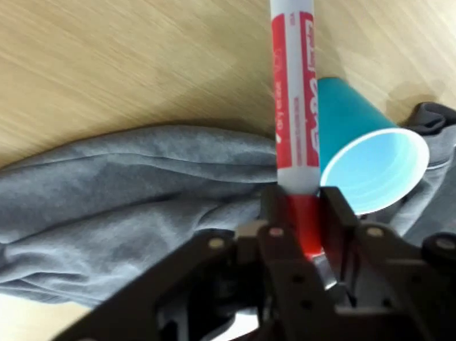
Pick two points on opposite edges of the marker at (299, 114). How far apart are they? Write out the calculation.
Actual size ≈ 1.7 cm
Opposite edges: (275, 116), (317, 114)
Size in pixels = √((317 - 275)² + (116 - 114)²) = 42 px
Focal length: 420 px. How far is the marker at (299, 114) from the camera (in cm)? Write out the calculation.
Distance from the camera = focal length · actual size / size in pixels = 420 · 1.7 / 42 = 17.0 cm
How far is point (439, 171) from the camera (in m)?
0.472
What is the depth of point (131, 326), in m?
0.088
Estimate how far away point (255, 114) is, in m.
0.436
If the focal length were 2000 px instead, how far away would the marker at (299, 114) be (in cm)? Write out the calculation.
Distance from the camera = focal length · actual size / size in pixels = 2000 · 1.7 / 42 = 81.0 cm
